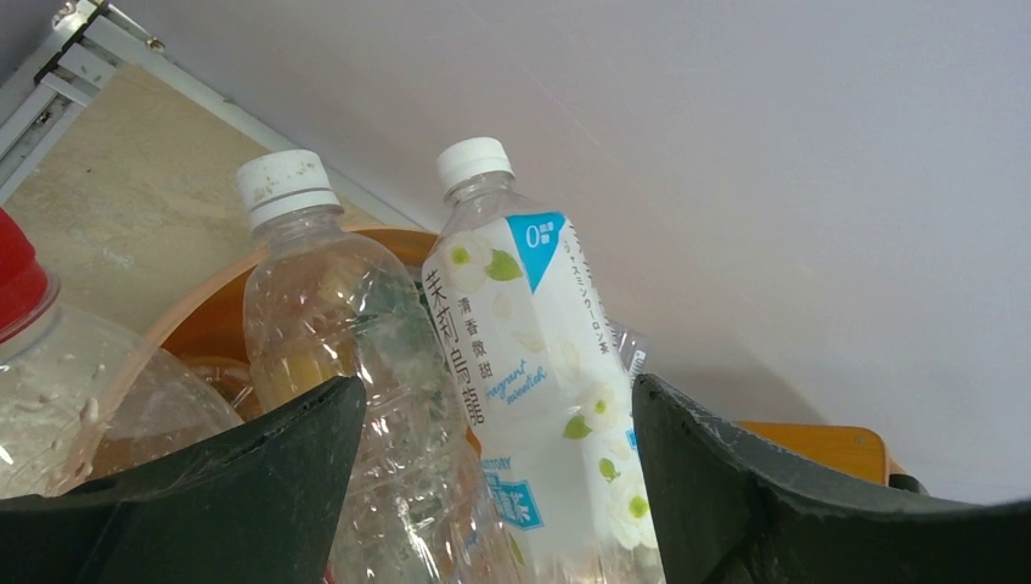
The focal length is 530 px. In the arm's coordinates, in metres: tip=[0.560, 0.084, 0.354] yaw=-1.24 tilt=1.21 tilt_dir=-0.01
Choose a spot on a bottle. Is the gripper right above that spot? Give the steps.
Bottle: at (524, 333)
Spot straight below the gripper: (408, 390)
Error right in the image ~ 0.022 m
Error up in the image ~ 0.019 m
Image right, in the arm's axes = (cos(yaw), sin(yaw)) = (cos(-1.24), sin(-1.24)) = (0.325, -0.946)
Image up, in the arm's axes = (-sin(yaw), cos(yaw)) = (0.946, 0.325)
Move = error right * image right + error up * image up = 0.022 * (0.325, -0.946) + 0.019 * (0.946, 0.325) = (0.025, -0.015) m
Goal = tip + move = (0.560, 0.084) + (0.025, -0.015) = (0.585, 0.069) m
Distance to move = sqrt(0.025**2 + (-0.015)**2) = 0.029 m
Lined up (within 0.02 m)? 0.029 >= 0.02, so no
